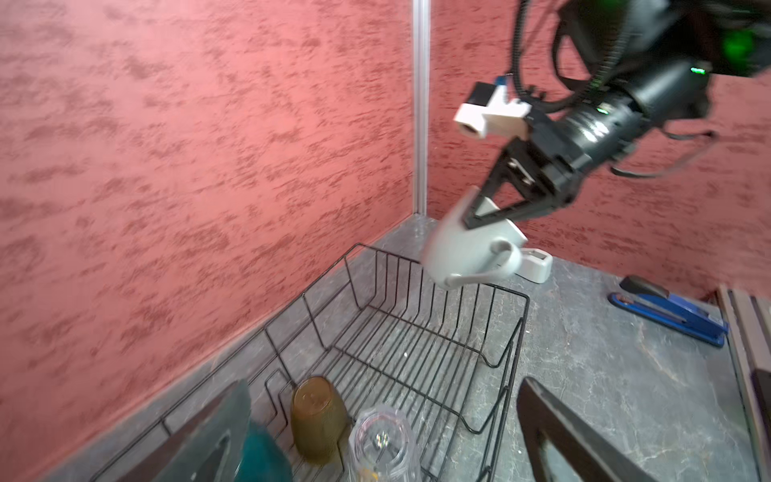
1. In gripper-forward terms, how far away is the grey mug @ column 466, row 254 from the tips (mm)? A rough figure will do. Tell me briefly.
186 millimeters ahead.
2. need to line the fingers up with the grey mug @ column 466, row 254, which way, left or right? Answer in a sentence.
I'd say right.
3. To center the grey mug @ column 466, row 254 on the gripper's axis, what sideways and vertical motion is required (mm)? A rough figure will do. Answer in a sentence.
Go 89 millimeters to the right and 55 millimeters down.
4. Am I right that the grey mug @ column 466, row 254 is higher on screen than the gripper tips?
Yes.
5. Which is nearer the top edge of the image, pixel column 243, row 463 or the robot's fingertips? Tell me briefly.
The robot's fingertips are nearer the top of the image than pixel column 243, row 463.
